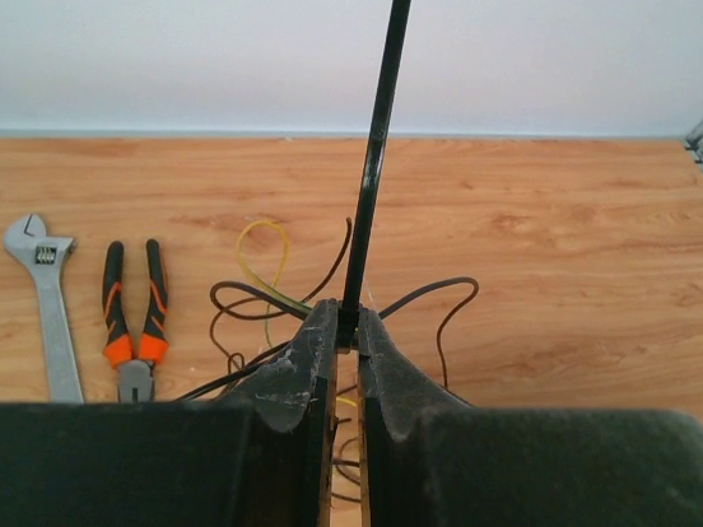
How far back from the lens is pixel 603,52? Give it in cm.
65
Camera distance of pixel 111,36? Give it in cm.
53
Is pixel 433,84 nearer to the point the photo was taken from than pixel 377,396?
no
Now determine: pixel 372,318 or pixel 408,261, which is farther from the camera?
pixel 408,261
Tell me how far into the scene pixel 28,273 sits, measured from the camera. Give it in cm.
49
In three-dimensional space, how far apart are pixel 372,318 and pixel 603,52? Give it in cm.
69
